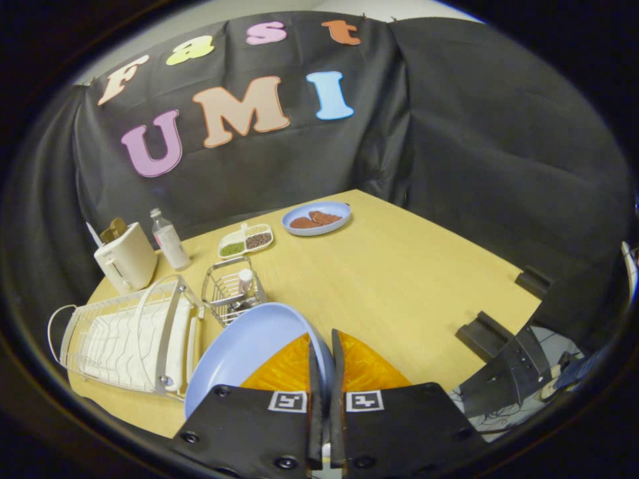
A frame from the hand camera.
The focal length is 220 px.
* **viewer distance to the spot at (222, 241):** 63 centimetres.
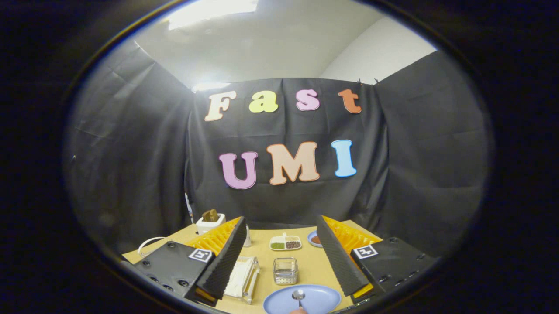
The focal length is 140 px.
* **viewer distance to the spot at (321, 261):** 43 centimetres.
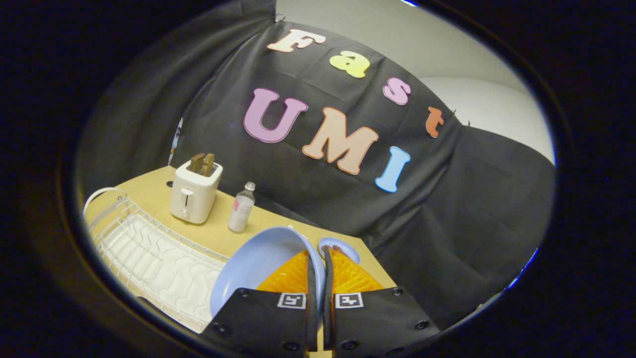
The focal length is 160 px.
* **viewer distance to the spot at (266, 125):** 77 centimetres.
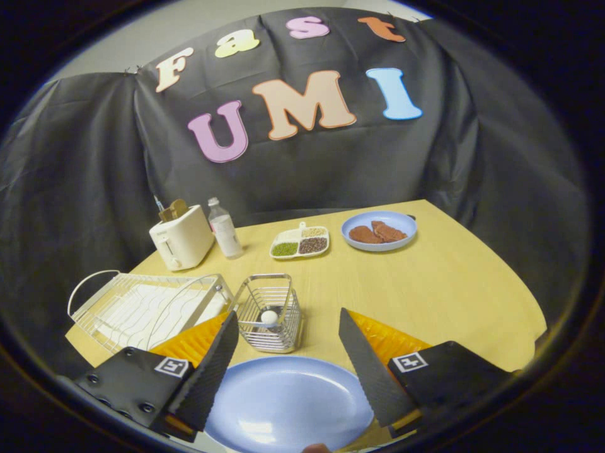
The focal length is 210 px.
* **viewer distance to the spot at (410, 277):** 35 centimetres.
